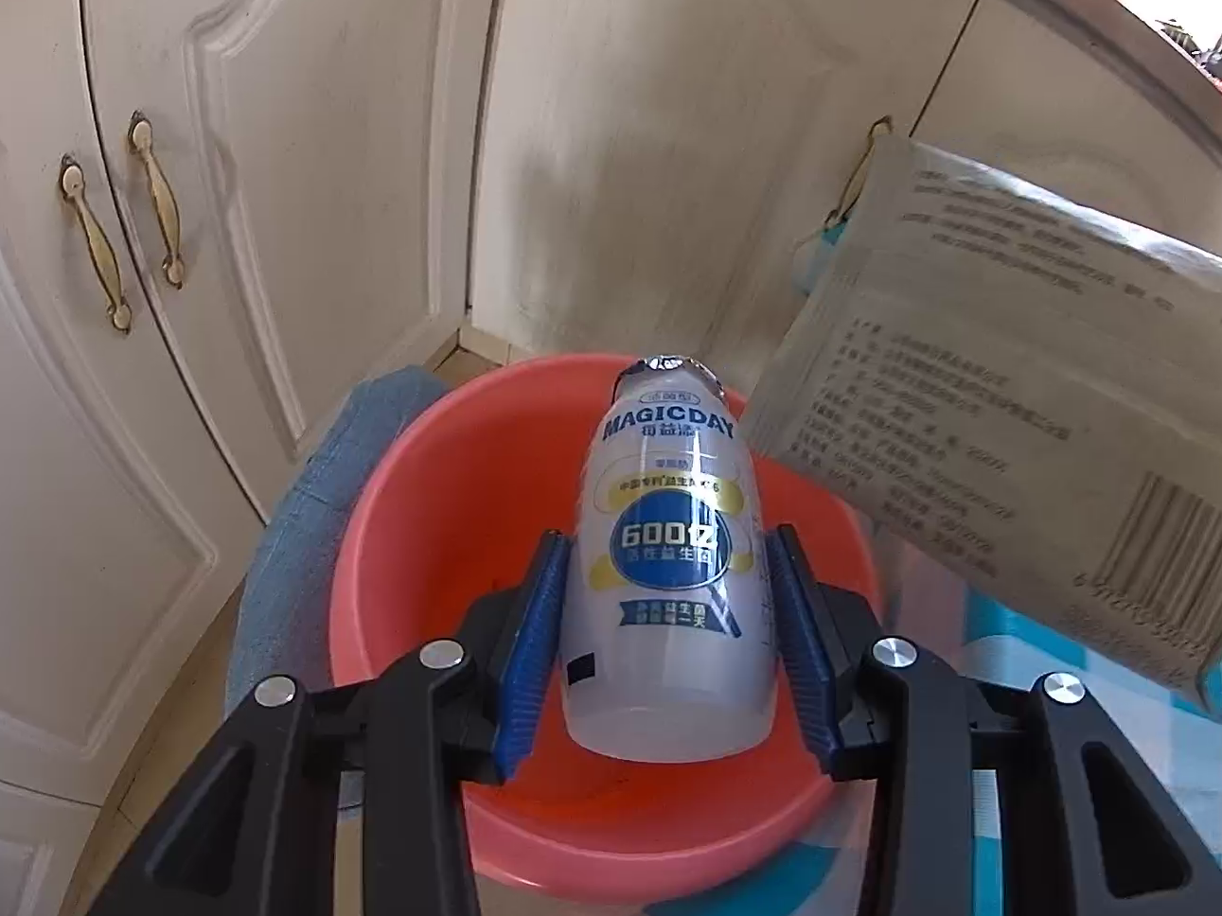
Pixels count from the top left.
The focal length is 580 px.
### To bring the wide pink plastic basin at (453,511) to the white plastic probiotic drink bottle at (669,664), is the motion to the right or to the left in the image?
right

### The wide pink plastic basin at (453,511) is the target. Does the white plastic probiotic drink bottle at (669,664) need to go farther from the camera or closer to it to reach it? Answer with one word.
farther

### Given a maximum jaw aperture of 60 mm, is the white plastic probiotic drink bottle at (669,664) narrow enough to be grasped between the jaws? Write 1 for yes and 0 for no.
1

